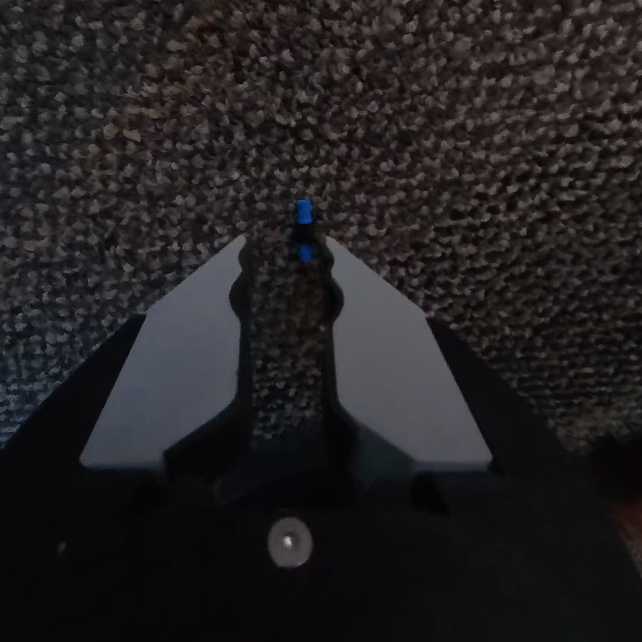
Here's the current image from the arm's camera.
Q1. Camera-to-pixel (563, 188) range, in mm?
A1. 151 millimeters

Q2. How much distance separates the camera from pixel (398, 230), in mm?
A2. 154 millimeters

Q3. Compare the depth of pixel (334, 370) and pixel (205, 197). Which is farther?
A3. pixel (205, 197)

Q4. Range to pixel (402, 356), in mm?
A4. 87 millimeters

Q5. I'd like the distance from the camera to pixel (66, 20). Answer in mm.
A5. 104 millimeters

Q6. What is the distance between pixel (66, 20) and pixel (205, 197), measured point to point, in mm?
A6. 68 millimeters

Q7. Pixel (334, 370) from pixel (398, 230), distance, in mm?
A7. 90 millimeters

